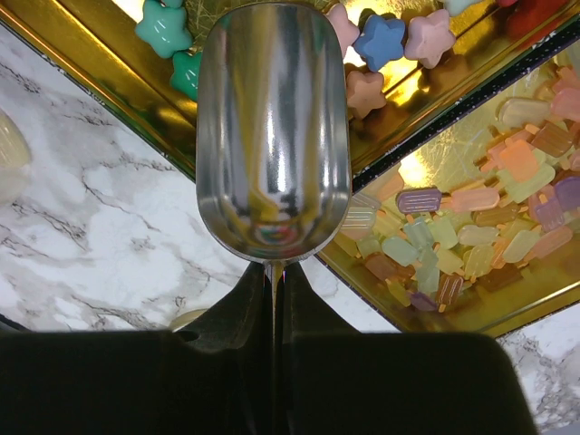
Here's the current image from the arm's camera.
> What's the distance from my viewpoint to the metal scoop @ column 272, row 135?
Roughly 12.7 cm.
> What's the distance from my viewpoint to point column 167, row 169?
Roughly 21.1 cm.
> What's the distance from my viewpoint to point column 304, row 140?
Roughly 12.8 cm.
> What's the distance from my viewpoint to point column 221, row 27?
Roughly 12.3 cm.
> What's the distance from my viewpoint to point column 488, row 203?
Roughly 22.8 cm.
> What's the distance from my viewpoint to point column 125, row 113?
Roughly 13.9 cm.
